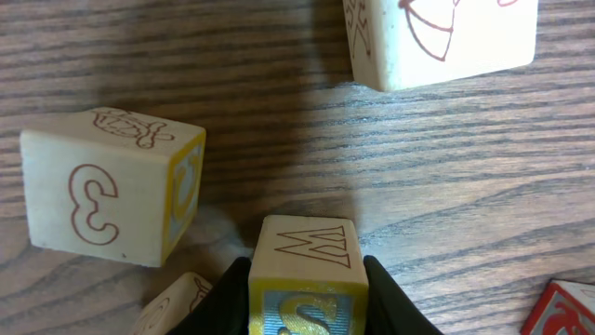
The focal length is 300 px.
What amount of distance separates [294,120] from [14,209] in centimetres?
10.0

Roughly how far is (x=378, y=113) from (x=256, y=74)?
3.8 cm

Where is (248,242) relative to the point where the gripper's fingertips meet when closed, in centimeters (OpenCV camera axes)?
(-1.7, -0.8, 1.1)

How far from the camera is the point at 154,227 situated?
0.07 meters

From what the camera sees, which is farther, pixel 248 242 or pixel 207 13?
pixel 248 242

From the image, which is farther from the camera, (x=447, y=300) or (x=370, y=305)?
(x=447, y=300)

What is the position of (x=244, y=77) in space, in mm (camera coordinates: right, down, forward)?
(-15, -26, 87)

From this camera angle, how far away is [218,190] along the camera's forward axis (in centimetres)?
9.9

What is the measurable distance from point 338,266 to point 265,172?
0.04 metres

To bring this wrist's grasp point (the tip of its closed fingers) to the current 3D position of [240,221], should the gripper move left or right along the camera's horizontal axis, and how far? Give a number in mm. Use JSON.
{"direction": "left", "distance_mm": 19}

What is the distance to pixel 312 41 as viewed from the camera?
8.4 centimetres

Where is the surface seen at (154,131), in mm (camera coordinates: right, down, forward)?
(-37, -9, 78)

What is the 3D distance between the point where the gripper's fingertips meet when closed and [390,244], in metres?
0.04

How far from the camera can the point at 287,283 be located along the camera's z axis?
0.07 meters

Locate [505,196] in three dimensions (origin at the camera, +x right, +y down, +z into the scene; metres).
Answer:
(0.069, 0.010, 0.101)

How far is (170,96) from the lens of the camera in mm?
88

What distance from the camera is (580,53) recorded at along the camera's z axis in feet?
0.28

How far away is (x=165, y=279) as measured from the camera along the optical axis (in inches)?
4.40

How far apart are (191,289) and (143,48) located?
0.256ft

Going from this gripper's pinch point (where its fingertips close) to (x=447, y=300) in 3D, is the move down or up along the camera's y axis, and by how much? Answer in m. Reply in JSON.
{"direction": "down", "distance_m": 0.017}

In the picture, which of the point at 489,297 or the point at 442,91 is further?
the point at 489,297

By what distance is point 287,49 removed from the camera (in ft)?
0.28

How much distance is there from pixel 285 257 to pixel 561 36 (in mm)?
98

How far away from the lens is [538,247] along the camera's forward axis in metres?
0.11

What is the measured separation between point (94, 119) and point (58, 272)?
72 millimetres
